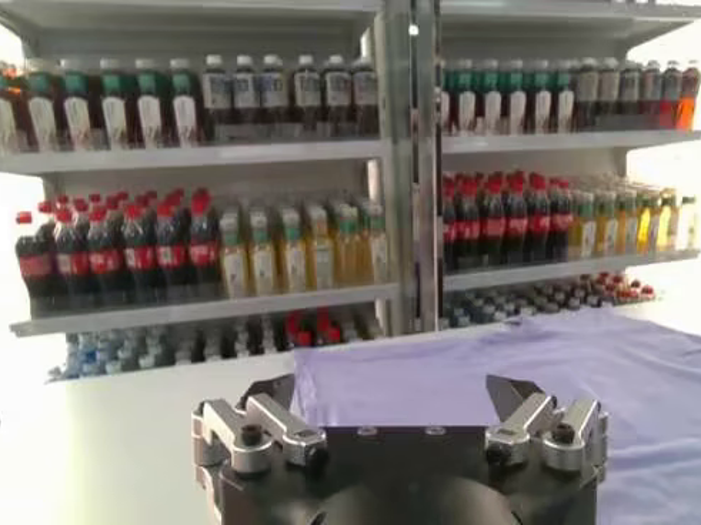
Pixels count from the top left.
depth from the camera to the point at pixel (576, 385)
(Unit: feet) 1.7
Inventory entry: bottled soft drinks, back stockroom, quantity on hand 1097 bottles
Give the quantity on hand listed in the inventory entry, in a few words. 1097 bottles
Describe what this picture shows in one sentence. A black and silver gripper faces a white surface with a light purple cloth on it, in front of shelves stocked with bottled drinks.
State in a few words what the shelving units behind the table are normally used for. Storing and displaying goods
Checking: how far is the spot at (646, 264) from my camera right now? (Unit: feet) 4.4
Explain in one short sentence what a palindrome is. A palindrome is a word or phrase that reads the same forwards and backwards.
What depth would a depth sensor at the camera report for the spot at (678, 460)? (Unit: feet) 1.3
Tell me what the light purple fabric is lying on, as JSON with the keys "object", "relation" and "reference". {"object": "light purple fabric", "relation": "on", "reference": "white surface"}
